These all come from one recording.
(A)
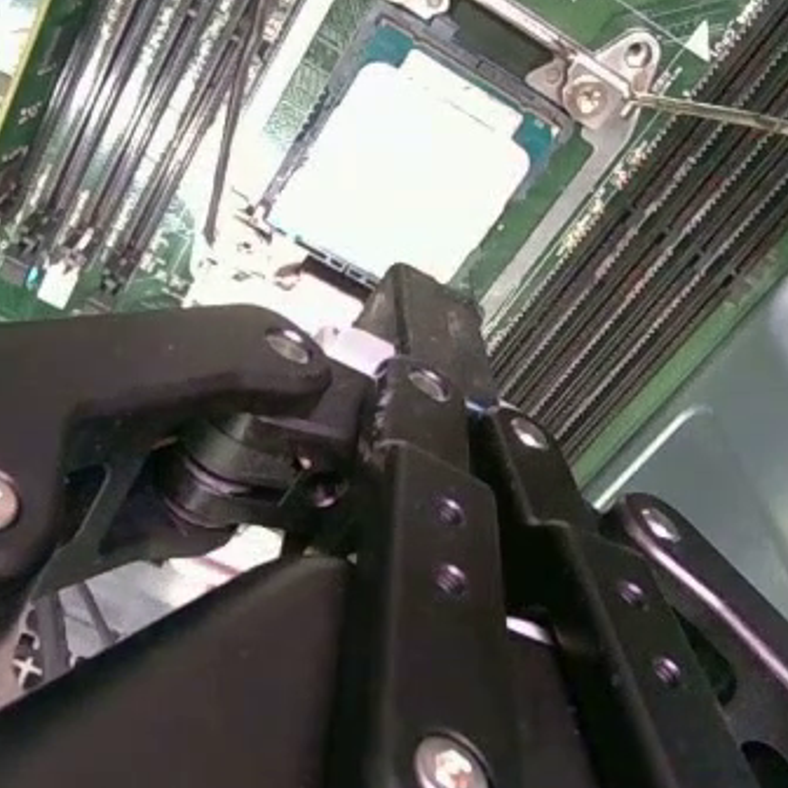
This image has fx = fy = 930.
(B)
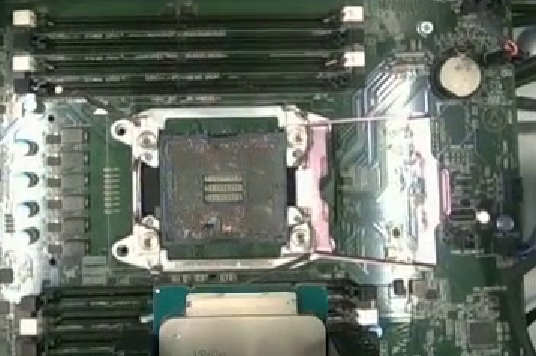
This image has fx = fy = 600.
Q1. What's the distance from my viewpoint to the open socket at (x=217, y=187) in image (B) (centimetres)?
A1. 27.5 centimetres

